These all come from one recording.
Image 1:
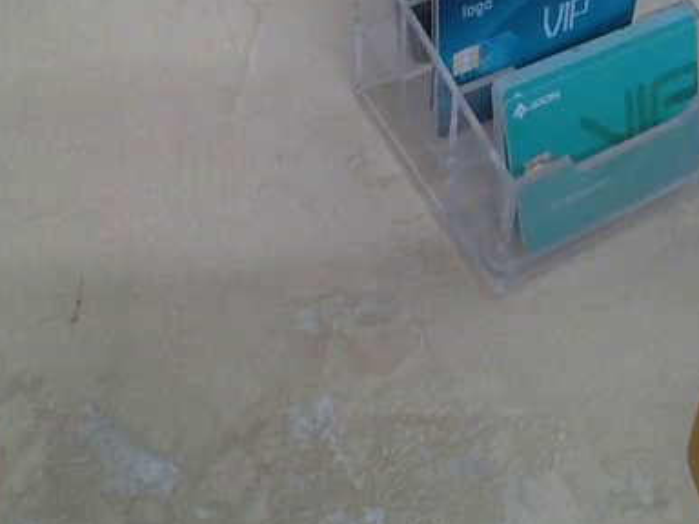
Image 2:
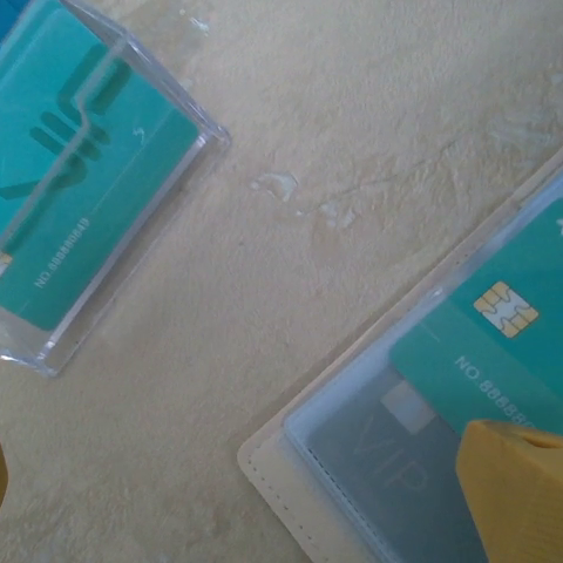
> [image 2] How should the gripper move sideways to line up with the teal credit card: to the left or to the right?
left
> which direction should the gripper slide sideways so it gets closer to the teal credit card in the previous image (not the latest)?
right
